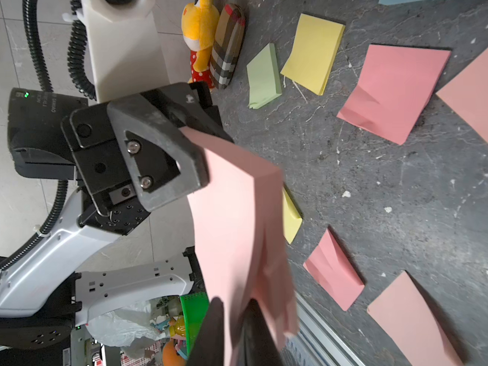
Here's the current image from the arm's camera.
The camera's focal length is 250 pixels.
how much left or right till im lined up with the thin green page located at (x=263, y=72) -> 1.6 inches right
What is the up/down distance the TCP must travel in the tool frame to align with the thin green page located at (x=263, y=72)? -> 1.3 inches up
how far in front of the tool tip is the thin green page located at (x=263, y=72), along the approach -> 15.1 inches
